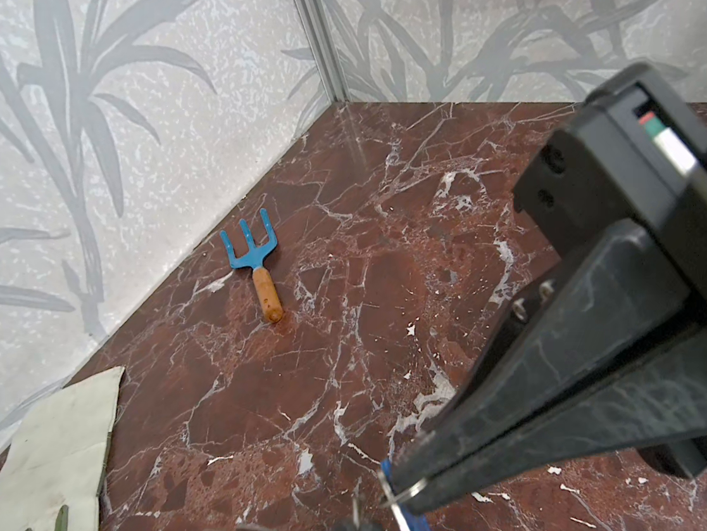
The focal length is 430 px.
Query: Compute the depth of point 45,258 in camera coordinates.
(a) 1118 millimetres (b) 557 millimetres
Result: (b)
Query: Compute the depth of point 328,489 in camera coordinates.
(a) 640 millimetres (b) 1174 millimetres (c) 349 millimetres (d) 2154 millimetres
Result: (c)
Query: Compute the depth of point 176,144 in camera coordinates.
(a) 674 millimetres (b) 987 millimetres (c) 460 millimetres
Result: (a)
Query: Compute the depth of point 301,213 in camera coordinates.
(a) 1994 millimetres (b) 644 millimetres (c) 1133 millimetres
Result: (b)
Query: Compute the depth of point 502,43 in camera coordinates.
(a) 325 millimetres (b) 681 millimetres (c) 1429 millimetres (d) 155 millimetres
Result: (b)
Query: Compute the depth of point 9,184 in camera coordinates.
(a) 926 millimetres (b) 522 millimetres (c) 2905 millimetres (d) 1640 millimetres
Result: (b)
